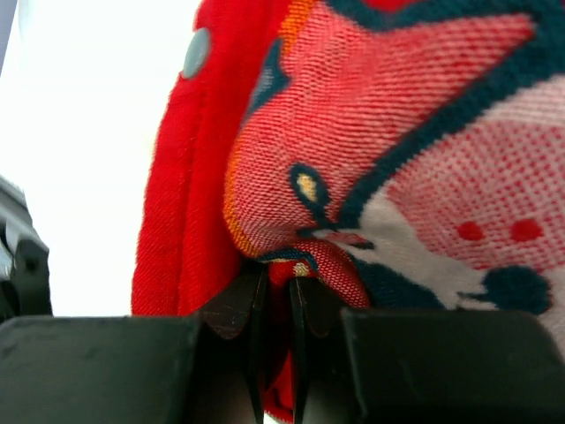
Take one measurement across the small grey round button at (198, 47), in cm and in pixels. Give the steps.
Actual span ≈ 1.8 cm
Edge pixels: (188, 78), (205, 28)
Span in pixels = √((205 - 188)² + (78 - 28)²) = 53 px
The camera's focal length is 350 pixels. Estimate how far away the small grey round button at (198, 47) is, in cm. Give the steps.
Depth = focal length × actual span / span in pixels = 350 × 1.8 / 53 = 11.9 cm
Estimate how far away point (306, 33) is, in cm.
9.6
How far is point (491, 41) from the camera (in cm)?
6.9
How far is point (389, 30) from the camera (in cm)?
8.2
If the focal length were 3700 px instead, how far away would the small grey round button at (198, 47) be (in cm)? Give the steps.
Depth = focal length × actual span / span in pixels = 3700 × 1.8 / 53 = 125.7 cm
